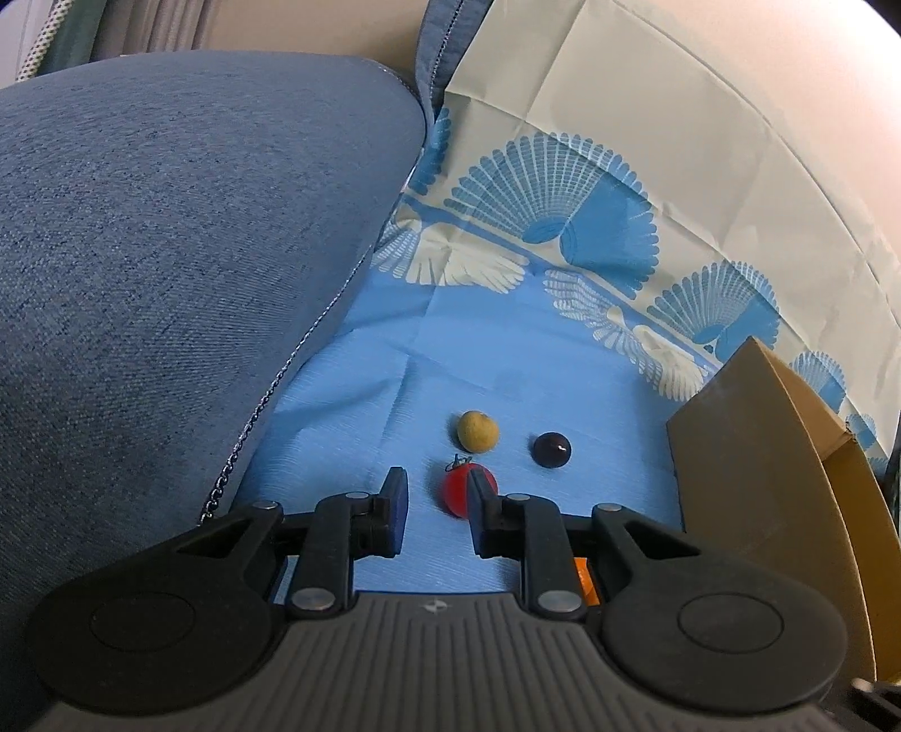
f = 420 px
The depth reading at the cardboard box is nine inches.
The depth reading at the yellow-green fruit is ten inches.
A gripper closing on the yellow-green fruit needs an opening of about one inch.
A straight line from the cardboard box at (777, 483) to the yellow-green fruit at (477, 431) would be nine inches long.
